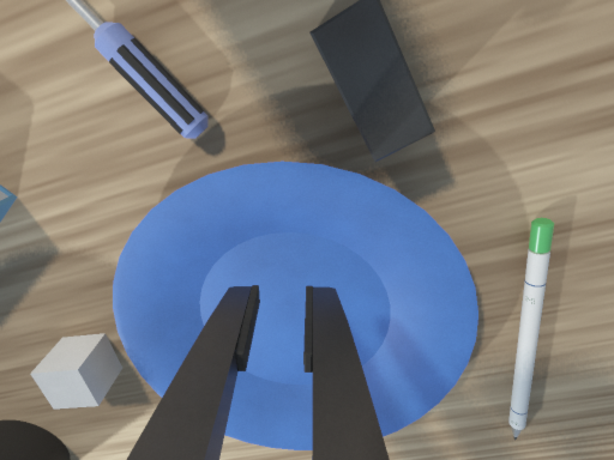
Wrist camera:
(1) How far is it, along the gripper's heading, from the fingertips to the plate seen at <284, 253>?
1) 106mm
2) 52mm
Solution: 2
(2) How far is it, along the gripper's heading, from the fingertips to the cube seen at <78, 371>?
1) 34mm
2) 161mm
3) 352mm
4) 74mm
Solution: 1
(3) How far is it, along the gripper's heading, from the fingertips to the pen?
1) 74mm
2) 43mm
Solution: 2
